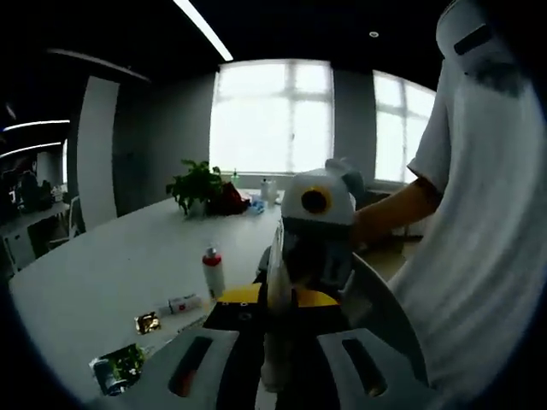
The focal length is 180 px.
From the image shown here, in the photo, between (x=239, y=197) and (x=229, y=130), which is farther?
(x=229, y=130)

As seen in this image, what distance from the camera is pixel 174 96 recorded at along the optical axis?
2.28m

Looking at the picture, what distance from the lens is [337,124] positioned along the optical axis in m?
2.23

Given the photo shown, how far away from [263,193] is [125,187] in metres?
3.06

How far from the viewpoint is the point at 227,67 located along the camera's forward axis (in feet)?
7.12

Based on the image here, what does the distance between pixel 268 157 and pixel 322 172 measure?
2.40 metres

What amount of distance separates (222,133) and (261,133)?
58.0cm

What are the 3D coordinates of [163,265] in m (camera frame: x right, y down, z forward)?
(-0.397, 0.211, 0.517)

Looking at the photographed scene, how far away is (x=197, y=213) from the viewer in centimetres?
106.6

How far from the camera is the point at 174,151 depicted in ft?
8.13

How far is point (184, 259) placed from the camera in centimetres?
57.9

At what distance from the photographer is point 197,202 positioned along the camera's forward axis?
1041 millimetres

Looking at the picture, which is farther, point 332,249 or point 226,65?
point 226,65

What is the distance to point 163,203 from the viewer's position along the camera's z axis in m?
1.32

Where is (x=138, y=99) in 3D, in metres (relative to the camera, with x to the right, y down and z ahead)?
(-2.696, -2.051, 2.284)

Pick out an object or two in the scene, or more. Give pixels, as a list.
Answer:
- pale strip (278, 289)

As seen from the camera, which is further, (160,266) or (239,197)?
(239,197)

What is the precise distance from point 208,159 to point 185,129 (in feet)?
2.14
